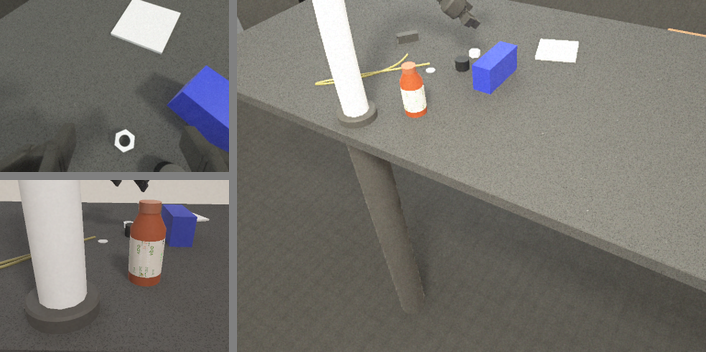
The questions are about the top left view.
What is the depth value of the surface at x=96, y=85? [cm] 24.7 centimeters from the camera.
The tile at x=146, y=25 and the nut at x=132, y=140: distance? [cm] ~21.3 centimeters
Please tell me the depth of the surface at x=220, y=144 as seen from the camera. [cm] Somewhere near 18.9 centimeters.
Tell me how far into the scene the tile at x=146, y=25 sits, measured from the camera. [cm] The tile at x=146, y=25 sits about 28.2 centimeters away.
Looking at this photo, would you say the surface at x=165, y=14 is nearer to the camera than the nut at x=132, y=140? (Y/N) N
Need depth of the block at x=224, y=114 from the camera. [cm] 15.6 centimeters from the camera.
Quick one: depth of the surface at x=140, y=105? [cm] Approximately 23.0 centimeters.
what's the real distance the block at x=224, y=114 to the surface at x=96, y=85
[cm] I'd say 17.8 centimeters.
